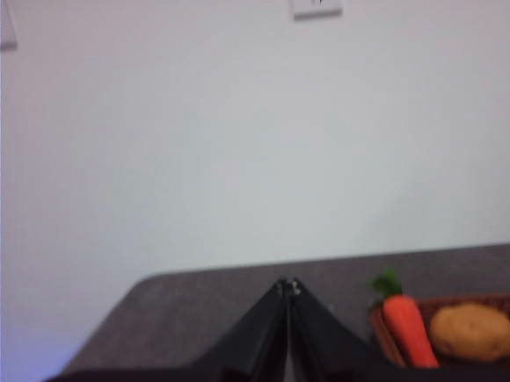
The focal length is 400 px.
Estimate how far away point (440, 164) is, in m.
0.799
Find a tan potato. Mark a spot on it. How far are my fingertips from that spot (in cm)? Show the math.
Where the fingertips would meet: at (287, 291), depth ≈ 13.3 cm
Tan potato: at (471, 331), depth ≈ 45.4 cm
Forward = object depth − fingertip depth = 45.4 − 13.3 = 32.1 cm
Right of the fingertips ≈ 20.8 cm
Down from the fingertips ≈ 10.9 cm
Total distance = √(forward² + right² + down²) = √(32.1² + 20.8² + 10.9²) = 39.8 cm
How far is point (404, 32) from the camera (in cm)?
72.5
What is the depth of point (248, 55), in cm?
73.2
